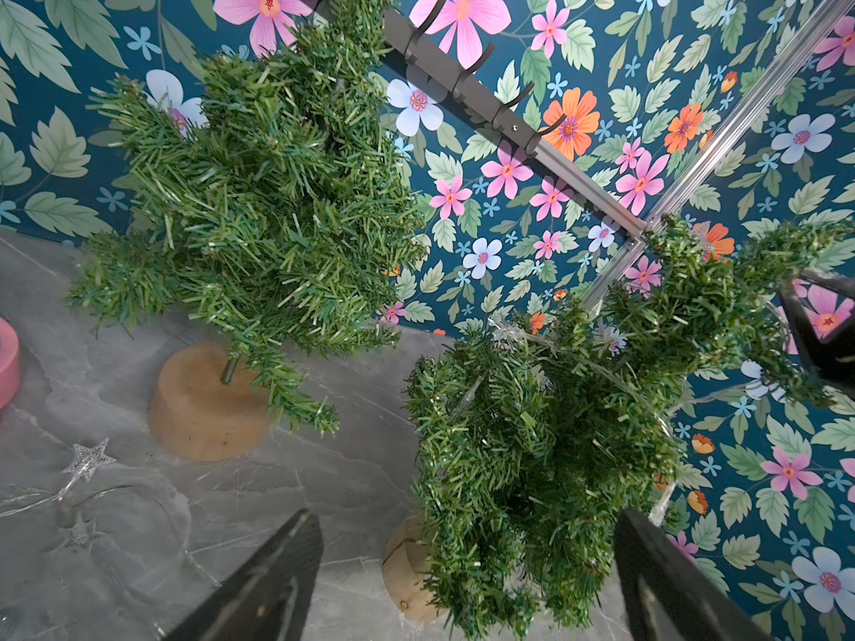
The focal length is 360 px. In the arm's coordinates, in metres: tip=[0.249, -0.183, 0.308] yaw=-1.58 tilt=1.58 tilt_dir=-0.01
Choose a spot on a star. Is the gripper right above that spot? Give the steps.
Star: at (91, 457)
Going straight down, the gripper lands: below the picture
Gap right in the picture ≈ -0.193 m
Gap up in the picture ≈ 0.160 m
Picture right, in the arm's axes = (cos(yaw), sin(yaw)) = (cos(-1.58), sin(-1.58)) = (-0.009, -1.000)
Picture up, in the arm's axes = (-sin(yaw), cos(yaw)) = (1.000, -0.009)
Move = gap right × picture right + gap up × picture up = -0.193 × (-0.009, -1.000) + 0.160 × (1.000, -0.009) = (0.162, 0.192) m
Target = tip + move = (0.249, -0.183) + (0.162, 0.192) = (0.411, 0.009) m
Distance to move = √(0.162² + 0.192²) = 0.251 m
Lined up (within 0.02 m)? 0.251 ≥ 0.02, so no
